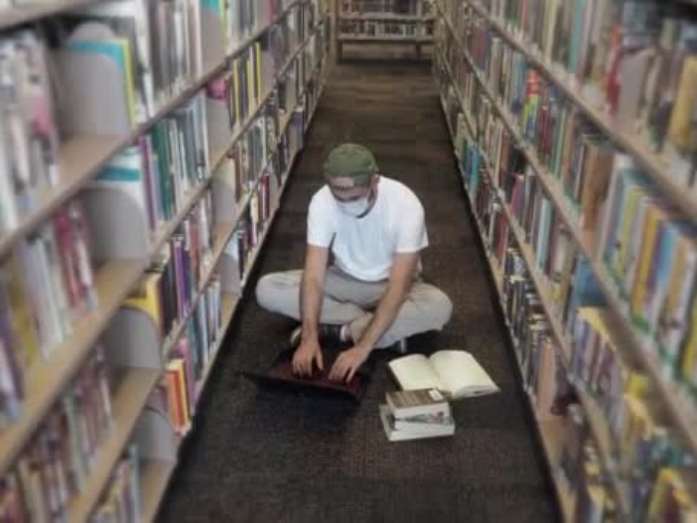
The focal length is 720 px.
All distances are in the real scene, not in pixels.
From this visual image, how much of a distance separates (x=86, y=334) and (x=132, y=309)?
336 mm

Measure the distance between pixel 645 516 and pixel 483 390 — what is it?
1152mm

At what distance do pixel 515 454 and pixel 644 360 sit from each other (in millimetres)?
961

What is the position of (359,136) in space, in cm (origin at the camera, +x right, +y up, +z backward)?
(9, 97, -560)

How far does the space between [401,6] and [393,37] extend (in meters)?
0.34

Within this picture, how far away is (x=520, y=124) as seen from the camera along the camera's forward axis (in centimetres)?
267

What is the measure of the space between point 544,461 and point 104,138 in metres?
1.51

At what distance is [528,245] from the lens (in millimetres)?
2497

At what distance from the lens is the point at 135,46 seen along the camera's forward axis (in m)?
1.62

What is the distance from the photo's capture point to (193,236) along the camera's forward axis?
86.3 inches

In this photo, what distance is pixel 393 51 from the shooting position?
8730mm

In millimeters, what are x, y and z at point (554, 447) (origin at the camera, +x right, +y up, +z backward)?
(582, -526, -2042)

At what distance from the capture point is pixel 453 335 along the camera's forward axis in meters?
2.85

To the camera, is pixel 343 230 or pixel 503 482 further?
pixel 343 230

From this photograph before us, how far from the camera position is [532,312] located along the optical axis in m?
2.36

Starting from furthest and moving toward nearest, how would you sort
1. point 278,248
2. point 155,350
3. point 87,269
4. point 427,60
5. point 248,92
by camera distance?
point 427,60 → point 278,248 → point 248,92 → point 155,350 → point 87,269

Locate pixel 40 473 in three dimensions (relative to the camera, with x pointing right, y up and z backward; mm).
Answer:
(-554, -381, -1306)

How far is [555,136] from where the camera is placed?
216 centimetres

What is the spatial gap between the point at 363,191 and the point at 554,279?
0.65 m

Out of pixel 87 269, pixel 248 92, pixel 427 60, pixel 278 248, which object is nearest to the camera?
pixel 87 269

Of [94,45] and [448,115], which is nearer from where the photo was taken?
[94,45]

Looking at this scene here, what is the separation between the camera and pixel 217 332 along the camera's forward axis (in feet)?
8.30

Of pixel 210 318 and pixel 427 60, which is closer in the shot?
pixel 210 318
